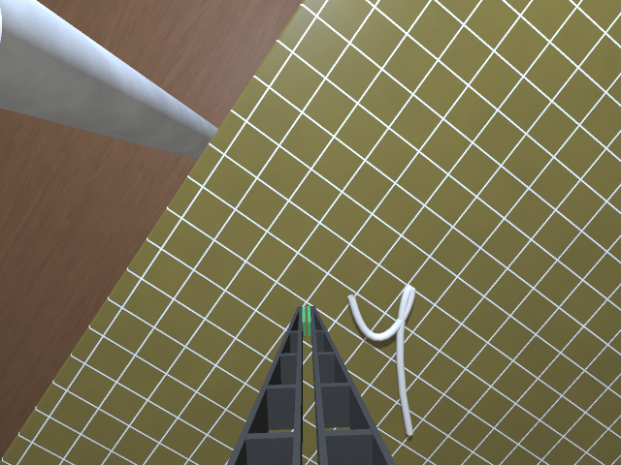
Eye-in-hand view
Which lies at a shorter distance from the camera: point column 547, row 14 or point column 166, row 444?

point column 547, row 14

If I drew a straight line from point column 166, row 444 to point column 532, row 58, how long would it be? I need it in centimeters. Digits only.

41.7

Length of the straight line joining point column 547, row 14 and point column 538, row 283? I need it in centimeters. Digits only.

19.9

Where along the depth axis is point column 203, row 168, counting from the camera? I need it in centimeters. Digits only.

22.0

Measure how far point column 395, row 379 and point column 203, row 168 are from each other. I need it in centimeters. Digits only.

23.0

